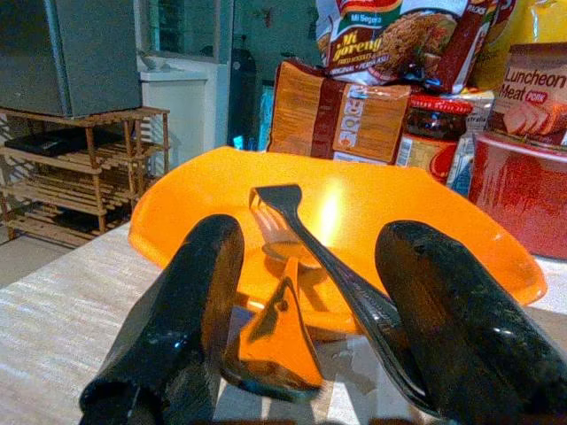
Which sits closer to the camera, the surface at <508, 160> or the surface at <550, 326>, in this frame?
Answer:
The surface at <550, 326>
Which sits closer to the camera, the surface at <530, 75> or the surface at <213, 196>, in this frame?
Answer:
The surface at <213, 196>
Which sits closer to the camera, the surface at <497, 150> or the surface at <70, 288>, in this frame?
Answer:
The surface at <70, 288>
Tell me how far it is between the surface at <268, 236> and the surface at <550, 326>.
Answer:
6.7 in
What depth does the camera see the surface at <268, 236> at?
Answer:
8.3 in
